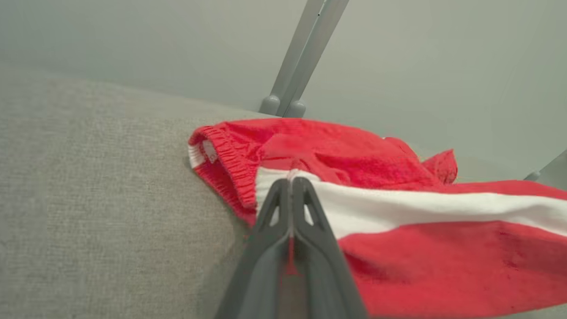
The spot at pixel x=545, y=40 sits 28 in from the camera.
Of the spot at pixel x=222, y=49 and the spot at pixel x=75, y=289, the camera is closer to the spot at pixel x=75, y=289.
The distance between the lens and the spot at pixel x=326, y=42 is 24 in.
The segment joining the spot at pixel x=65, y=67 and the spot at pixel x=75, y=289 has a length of 21 in.
